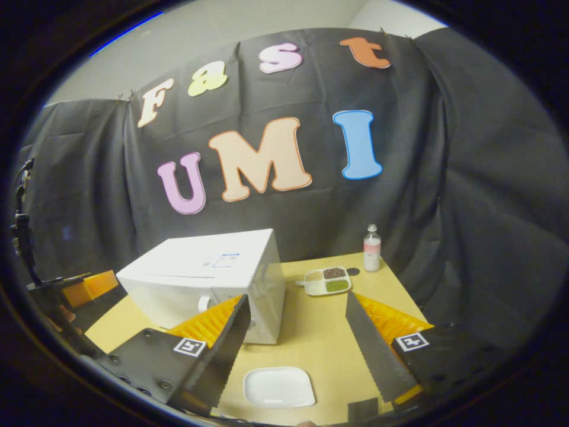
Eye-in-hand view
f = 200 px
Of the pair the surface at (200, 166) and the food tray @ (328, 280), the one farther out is the surface at (200, 166).
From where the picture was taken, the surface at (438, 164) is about 58.6 centimeters away.
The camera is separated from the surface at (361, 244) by 75.1 centimeters.
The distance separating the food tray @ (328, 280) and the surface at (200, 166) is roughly 73.4 centimeters.
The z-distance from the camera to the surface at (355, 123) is 62.2 centimeters.
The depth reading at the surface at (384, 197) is 68.3 centimeters.
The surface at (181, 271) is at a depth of 37.0 centimeters.
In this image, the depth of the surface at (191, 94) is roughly 66.1 centimeters.
